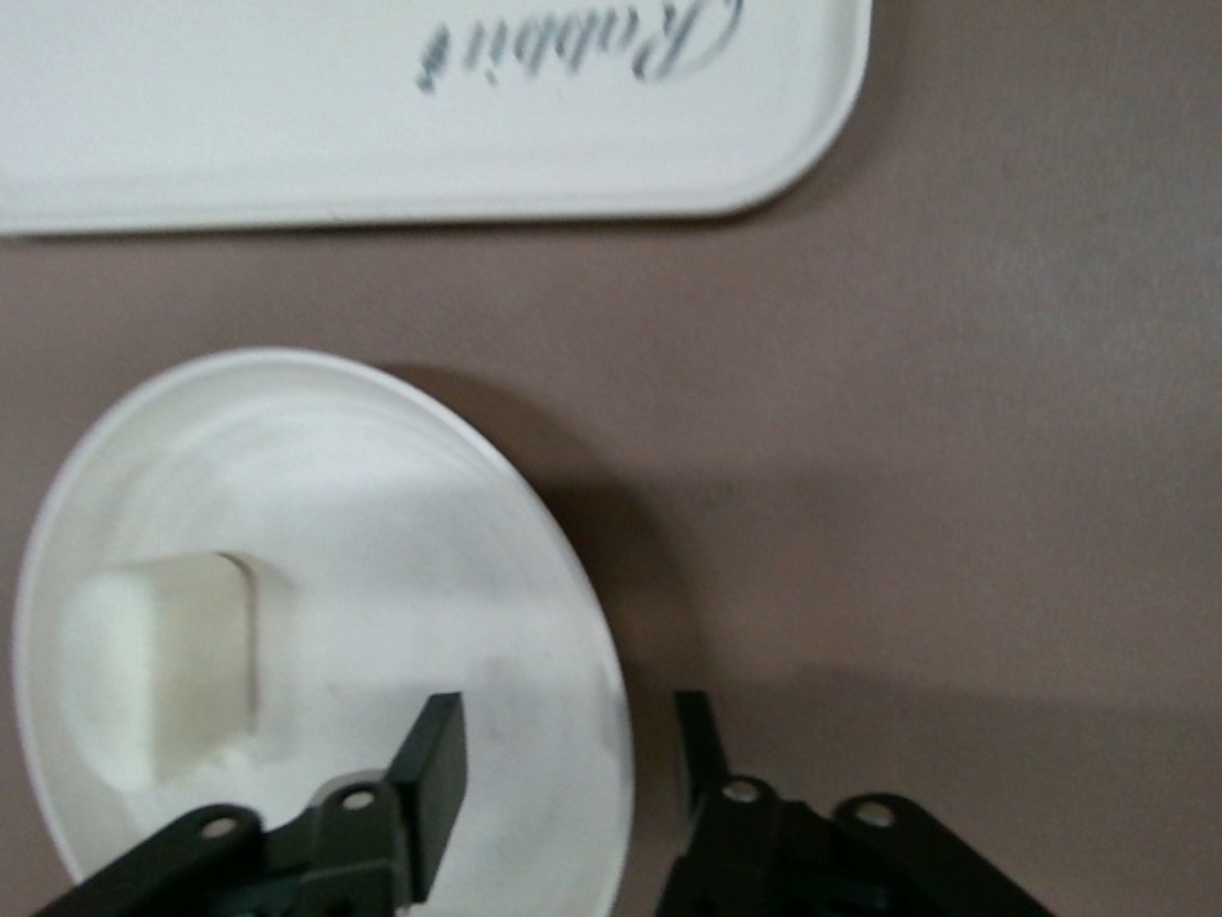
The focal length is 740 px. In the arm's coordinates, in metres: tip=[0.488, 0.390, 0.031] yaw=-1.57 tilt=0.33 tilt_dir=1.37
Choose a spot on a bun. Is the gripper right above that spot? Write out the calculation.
Bun: at (163, 660)
Spot straight below the gripper: (591, 705)
Error right in the image ≈ -0.104 m
Error up in the image ≈ 0.009 m
Image right, in the arm's axes = (cos(yaw), sin(yaw)) = (cos(-1.57), sin(-1.57)) = (0.001, -1.000)
Image up, in the arm's axes = (-sin(yaw), cos(yaw)) = (1.000, 0.001)
Move = error right × image right + error up × image up = -0.104 × (0.001, -1.000) + 0.009 × (1.000, 0.001) = (0.009, 0.104) m
New position = tip + move = (0.488, 0.390) + (0.009, 0.104) = (0.497, 0.494) m
Length of the move = √(0.009² + 0.104²) = 0.104 m
Lined up (within 0.02 m)? 0.104 ≥ 0.02, so no
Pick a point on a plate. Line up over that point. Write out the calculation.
Plate: at (384, 554)
Spot straight below the gripper: (591, 705)
Error right in the image ≈ -0.058 m
Error up in the image ≈ 0.034 m
Image right, in the arm's axes = (cos(yaw), sin(yaw)) = (cos(-1.57), sin(-1.57)) = (0.001, -1.000)
Image up, in the arm's axes = (-sin(yaw), cos(yaw)) = (1.000, 0.001)
Move = error right × image right + error up × image up = -0.058 × (0.001, -1.000) + 0.034 × (1.000, 0.001) = (0.034, 0.058) m
New position = tip + move = (0.488, 0.390) + (0.034, 0.058) = (0.522, 0.448) m
Length of the move = √(0.034² + 0.058²) = 0.067 m
Lined up before moving (within 0.02 m)? 0.067 ≥ 0.02, so no
